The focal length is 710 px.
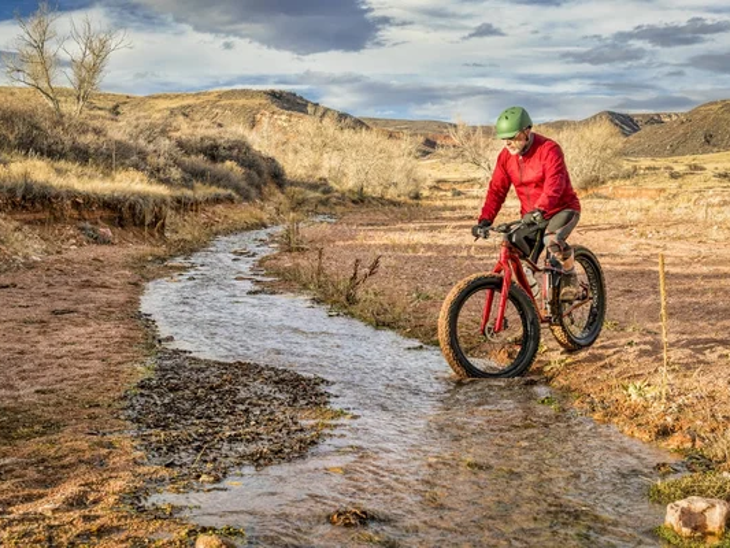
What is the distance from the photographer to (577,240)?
2370 centimetres

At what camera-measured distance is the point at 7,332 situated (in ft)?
28.6

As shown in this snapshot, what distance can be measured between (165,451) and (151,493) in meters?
0.76

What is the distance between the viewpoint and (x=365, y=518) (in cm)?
387

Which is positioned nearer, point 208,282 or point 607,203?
point 208,282

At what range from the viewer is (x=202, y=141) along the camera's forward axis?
145ft

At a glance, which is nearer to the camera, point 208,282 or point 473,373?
point 473,373

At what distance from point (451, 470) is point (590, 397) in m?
2.32

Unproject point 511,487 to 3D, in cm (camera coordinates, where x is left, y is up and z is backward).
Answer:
(-91, -132, -442)

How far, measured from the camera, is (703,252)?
1863 centimetres

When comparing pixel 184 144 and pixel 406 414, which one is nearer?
pixel 406 414

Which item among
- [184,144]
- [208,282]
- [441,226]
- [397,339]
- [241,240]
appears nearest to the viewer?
[397,339]

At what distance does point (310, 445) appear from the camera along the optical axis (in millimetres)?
5146

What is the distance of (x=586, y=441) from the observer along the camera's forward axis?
5.41 m

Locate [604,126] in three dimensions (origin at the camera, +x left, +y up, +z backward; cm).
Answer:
(-2040, 1253, -6068)

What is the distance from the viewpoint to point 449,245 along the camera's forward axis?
75.1ft

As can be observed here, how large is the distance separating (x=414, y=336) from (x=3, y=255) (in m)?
9.38

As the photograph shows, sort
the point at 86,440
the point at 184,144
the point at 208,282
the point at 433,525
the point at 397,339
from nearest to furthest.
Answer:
the point at 433,525 < the point at 86,440 < the point at 397,339 < the point at 208,282 < the point at 184,144

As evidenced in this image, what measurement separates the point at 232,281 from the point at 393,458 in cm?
1079

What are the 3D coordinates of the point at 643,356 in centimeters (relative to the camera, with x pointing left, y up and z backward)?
(-291, -87, -745)

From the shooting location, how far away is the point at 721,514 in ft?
12.2

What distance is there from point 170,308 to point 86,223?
958 cm

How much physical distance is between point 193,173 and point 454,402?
3194 cm
